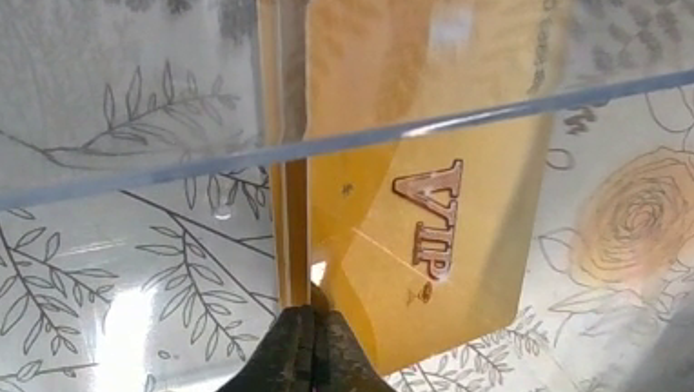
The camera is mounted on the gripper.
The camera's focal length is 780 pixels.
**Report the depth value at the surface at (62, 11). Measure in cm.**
12.0 cm.

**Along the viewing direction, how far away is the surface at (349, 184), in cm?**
13.6 cm.

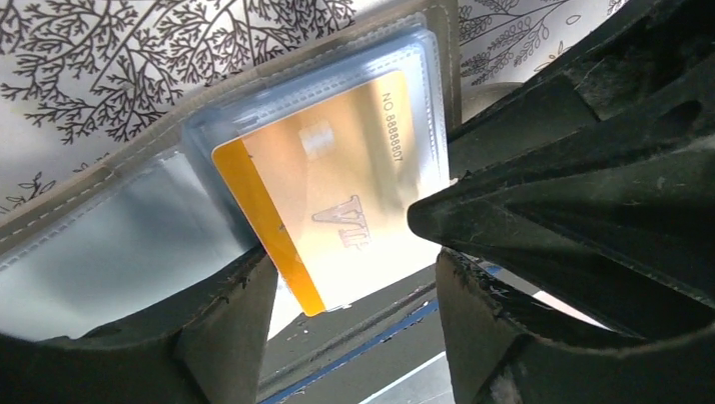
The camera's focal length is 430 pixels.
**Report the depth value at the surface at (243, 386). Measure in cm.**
10.5 cm.

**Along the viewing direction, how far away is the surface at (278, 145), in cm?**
11.6 cm.

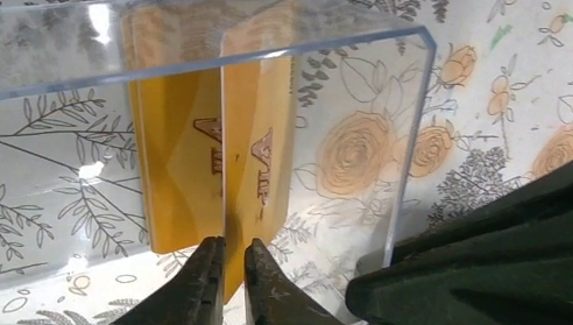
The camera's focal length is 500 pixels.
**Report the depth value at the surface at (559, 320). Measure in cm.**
12.3 cm.

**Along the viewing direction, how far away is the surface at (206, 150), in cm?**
15.0 cm.

